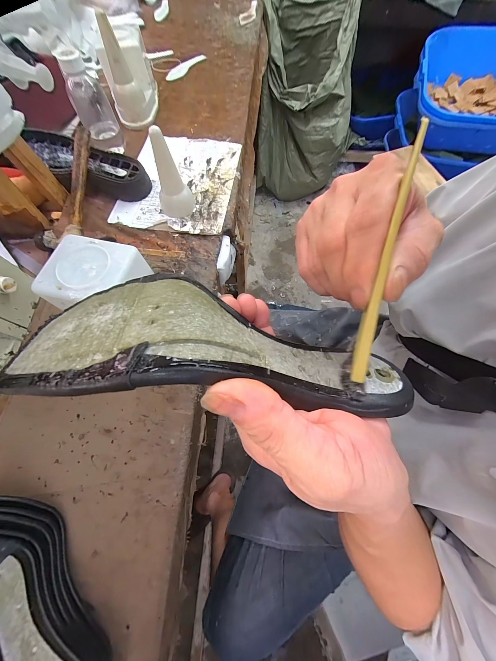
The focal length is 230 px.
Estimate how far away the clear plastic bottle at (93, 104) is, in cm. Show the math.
Endpoints: (63, 43), (113, 151)
True span ~ 25.1 cm
Apparent span = sqrt((113 - 63)**2 + (151 - 43)**2) = 119 px
Distance from the camera = focal length * true span / apparent span = 230 * 25.1 / 119 = 48.5 cm
